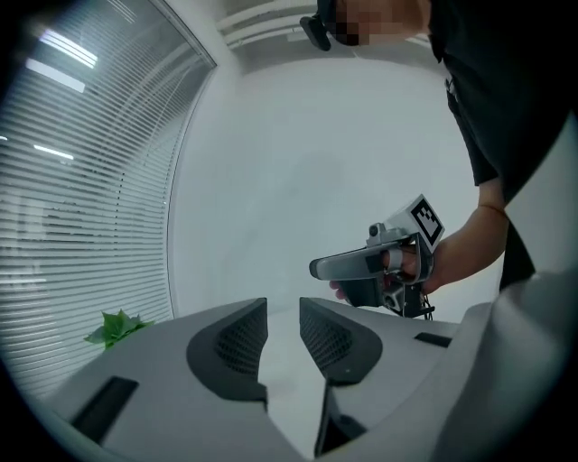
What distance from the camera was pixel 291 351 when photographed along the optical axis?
44.7 centimetres

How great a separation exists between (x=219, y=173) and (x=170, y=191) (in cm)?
26.7

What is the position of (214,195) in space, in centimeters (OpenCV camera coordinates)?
(-38.7, -18.9, 65.3)

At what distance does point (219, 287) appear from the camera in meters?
0.620

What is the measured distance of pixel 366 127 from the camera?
0.569m

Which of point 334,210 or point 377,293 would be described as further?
point 334,210

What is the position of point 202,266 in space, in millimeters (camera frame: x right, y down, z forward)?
(-457, 190, 648)

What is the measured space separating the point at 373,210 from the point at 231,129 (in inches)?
35.61

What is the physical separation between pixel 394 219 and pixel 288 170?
20.79 inches

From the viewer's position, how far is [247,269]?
0.606 metres

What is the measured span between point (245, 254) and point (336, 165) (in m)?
0.589

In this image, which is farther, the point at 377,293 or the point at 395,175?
the point at 395,175

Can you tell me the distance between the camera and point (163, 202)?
49.0cm

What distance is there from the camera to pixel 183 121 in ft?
1.703

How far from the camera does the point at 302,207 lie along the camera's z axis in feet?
1.908

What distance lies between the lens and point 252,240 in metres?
0.609

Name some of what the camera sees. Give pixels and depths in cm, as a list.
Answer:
- plain white wall [298, 161]: 59.9 cm
